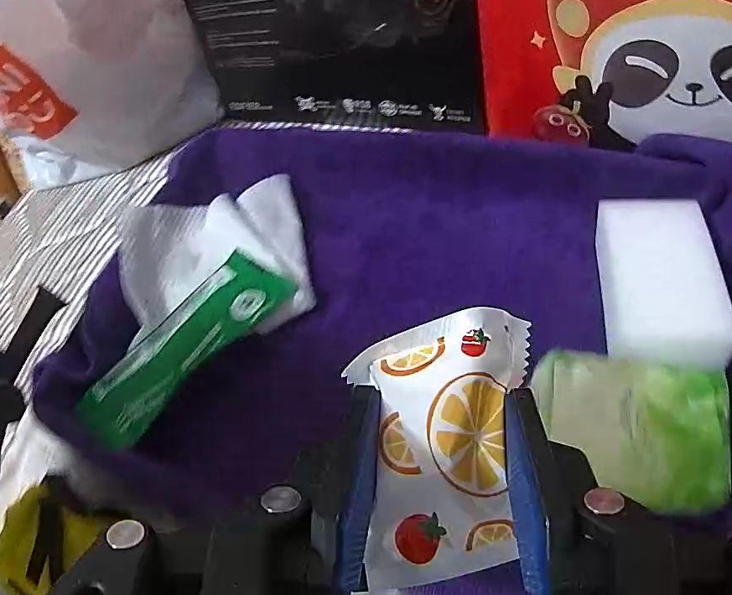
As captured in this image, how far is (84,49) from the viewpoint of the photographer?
284 mm

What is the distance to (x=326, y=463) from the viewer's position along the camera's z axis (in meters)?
0.094

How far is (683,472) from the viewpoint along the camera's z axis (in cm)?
14.1

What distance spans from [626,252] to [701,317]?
4.3 cm

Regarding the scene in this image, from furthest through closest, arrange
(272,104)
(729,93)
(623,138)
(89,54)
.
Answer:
(272,104), (89,54), (623,138), (729,93)

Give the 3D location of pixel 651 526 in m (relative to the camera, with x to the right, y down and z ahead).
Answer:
(0.043, 0.037, 0.065)

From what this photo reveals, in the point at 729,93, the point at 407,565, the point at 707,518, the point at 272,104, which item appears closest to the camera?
the point at 407,565

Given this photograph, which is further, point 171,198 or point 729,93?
point 171,198

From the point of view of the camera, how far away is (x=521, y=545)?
81 mm

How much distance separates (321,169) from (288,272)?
0.230 ft

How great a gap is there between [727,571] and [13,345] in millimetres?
251

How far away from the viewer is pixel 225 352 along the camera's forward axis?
0.819 ft

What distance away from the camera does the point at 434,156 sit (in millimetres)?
263

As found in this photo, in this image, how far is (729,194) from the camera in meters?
0.190

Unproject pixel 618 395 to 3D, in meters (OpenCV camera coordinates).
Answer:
(0.087, 0.035, 0.162)

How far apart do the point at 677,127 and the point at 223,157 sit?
0.868 feet

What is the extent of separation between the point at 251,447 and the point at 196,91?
0.921 feet

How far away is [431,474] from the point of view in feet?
0.379

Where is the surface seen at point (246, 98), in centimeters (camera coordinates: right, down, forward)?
(-9.3, -14.7, 35.9)

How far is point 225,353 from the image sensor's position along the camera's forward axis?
24.9 centimetres

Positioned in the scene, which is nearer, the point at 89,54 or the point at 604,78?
the point at 604,78

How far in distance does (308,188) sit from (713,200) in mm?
219

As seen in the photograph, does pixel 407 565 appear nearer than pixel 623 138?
Yes
